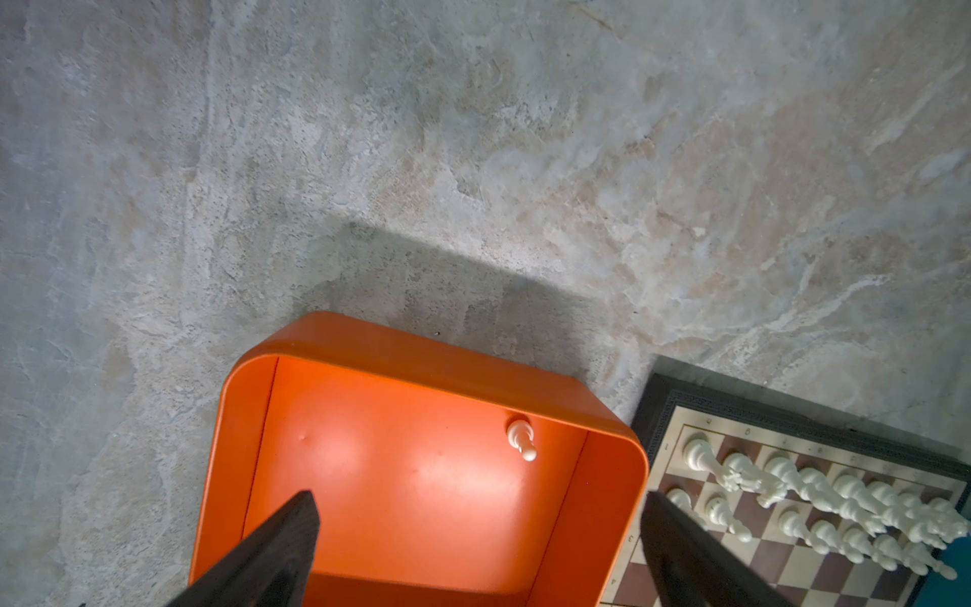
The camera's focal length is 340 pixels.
### For the white chessmen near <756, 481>, the stationary target, which direction must the orange tray near <365, 414> be moved horizontally in the image?
right

### Out of the white pawn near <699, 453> and the board near <817, 580>, which is farther from where the gripper's fingertips are?
the board

### Relative to the photo, should the board near <817, 580> be pushed down or up so it arrives at the orange tray near <365, 414>?
up

### To place the white chessmen at the board near <817, 580>, would a person move it down or up in the picture?
down

### Does a 0.06m forward stroke of the gripper carry the fingertips past the orange tray near <365, 414>?
no

